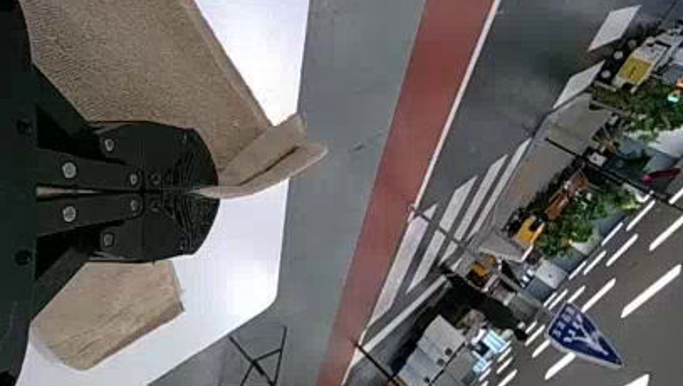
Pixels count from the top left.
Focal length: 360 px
how much further is pixel (447, 250) than pixel (452, 135) from the cam
(in m) Roughly is fine. Approximately 2.8 m.
Please verify whether the lens is less than 6 m from pixel (396, 146). Yes.
Find which of pixel (239, 276) and pixel (504, 88) lies farther from the camera. Pixel (504, 88), by depth.
Give the depth of pixel (427, 225) relative to the camera. (in m) Roughly is fine. Roughly 4.5 m from the viewpoint.
Give an estimate of the distance between pixel (452, 135) and pixel (504, 88). (in m) Roughly is fine. That's roughly 0.9 m.
How far away does pixel (559, 205) sit from the point where this was shot in m? Roughly is fine. That's 10.4 m.
